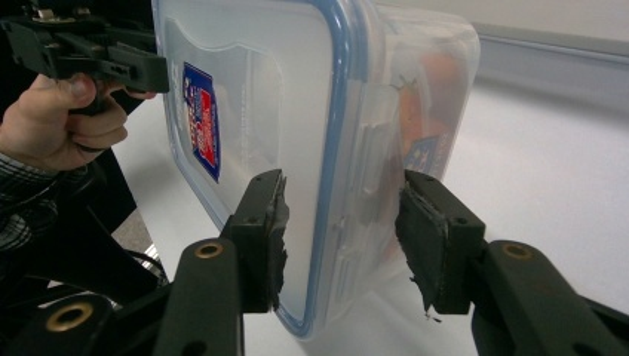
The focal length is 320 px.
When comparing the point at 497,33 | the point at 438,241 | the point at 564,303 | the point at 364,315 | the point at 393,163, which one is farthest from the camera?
the point at 497,33

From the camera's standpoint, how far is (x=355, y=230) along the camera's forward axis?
104mm

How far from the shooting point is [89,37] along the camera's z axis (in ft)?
0.789

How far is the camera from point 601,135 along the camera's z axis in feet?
0.567

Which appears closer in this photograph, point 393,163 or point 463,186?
point 393,163

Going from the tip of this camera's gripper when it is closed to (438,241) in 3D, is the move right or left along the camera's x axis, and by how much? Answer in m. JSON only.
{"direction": "right", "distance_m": 0.021}

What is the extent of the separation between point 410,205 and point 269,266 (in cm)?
4.5

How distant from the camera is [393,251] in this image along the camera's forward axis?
0.148 metres

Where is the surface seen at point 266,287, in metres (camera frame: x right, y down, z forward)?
(-0.011, 0.025, 0.074)

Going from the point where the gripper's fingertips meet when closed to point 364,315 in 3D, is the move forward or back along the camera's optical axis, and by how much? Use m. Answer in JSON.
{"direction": "forward", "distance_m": 0.071}

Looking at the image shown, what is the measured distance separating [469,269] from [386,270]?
0.083m

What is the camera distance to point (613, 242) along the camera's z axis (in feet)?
0.484

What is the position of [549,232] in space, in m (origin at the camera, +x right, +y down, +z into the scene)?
(0.119, 0.028, 0.162)

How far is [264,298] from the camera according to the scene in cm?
7.4

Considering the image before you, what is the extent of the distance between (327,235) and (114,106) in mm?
288

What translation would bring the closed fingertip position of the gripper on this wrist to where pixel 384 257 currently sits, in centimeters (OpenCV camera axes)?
(2.2, 2.9, 3.0)

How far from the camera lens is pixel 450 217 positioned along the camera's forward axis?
7.6cm

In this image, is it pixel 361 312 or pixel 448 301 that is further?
pixel 361 312

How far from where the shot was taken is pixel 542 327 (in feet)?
0.164

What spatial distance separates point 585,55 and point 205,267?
0.818ft

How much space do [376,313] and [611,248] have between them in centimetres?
11.6

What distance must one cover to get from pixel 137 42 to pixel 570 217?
310mm

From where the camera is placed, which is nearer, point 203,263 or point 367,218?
point 203,263

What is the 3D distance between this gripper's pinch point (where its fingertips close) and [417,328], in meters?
0.101

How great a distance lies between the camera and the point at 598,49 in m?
0.189

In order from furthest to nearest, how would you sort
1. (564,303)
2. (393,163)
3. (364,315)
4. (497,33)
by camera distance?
(497,33)
(364,315)
(393,163)
(564,303)

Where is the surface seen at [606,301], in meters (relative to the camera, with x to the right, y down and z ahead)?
(0.126, 0.054, 0.139)
